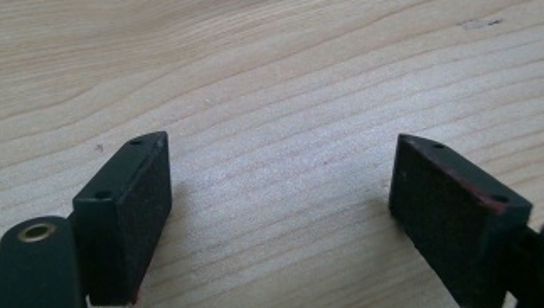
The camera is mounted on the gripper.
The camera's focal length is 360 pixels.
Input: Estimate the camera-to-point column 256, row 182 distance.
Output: About 110 millimetres.
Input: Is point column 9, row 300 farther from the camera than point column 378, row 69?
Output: no
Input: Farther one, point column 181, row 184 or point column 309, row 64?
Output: That would be point column 309, row 64.
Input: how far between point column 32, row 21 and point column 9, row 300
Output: ~128 millimetres
